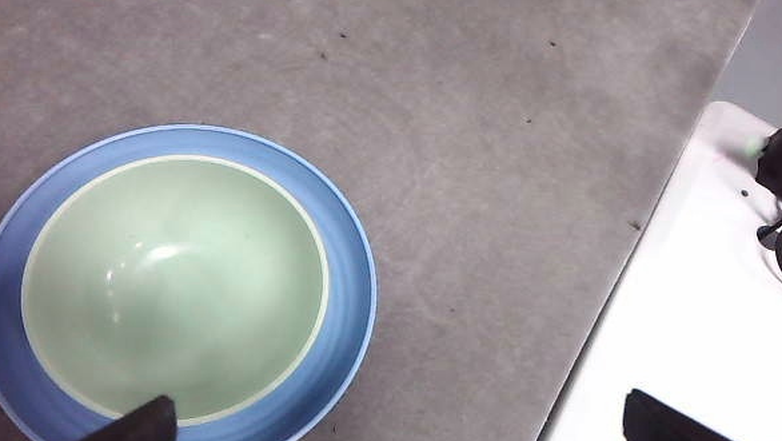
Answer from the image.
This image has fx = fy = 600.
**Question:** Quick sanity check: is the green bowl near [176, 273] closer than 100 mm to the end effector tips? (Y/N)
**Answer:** N

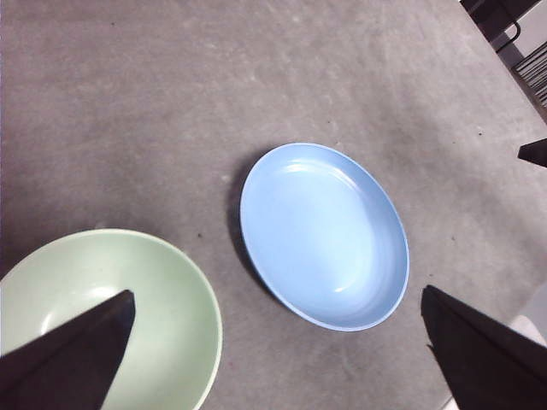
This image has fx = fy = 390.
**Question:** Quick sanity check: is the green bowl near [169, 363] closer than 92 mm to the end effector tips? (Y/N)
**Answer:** N

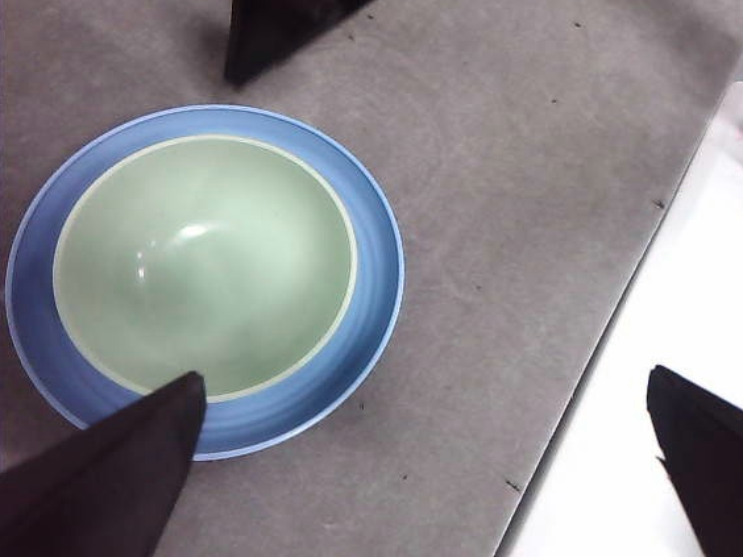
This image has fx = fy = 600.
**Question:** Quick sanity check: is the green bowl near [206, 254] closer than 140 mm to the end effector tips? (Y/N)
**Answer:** N

